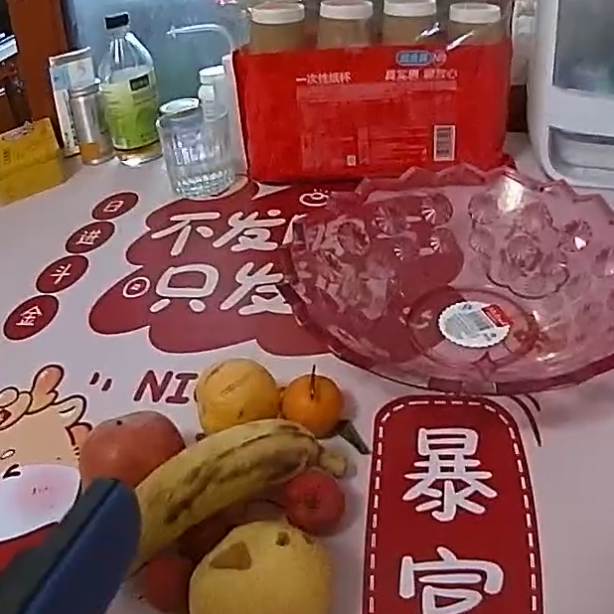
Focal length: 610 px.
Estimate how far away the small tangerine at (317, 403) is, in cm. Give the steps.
Real size ≈ 4.3 cm
Edge pixels: (284, 386), (344, 418)
Apparent size = √((344 − 284)² + (418 − 386)²) = 68 px
Depth = focal length × real size ÷ apparent size = 610 × 4.3 ÷ 68 = 38.6 cm
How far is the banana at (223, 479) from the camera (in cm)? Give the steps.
Real size ≈ 3.9 cm
Edge pixels: (204, 438), (237, 507)
Apparent size = √((237 − 204)² + (507 − 438)²) = 76 px
Depth = focal length × real size ÷ apparent size = 610 × 3.9 ÷ 76 = 31.3 cm
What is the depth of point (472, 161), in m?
0.653
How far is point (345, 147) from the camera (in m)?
0.630
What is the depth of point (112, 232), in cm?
59.6
